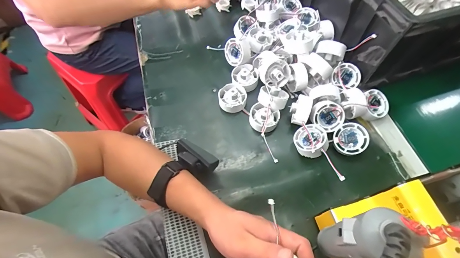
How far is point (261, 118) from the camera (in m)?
0.431
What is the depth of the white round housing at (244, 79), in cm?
48.7
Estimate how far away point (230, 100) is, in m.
0.457
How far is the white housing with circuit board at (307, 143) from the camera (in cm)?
41.9
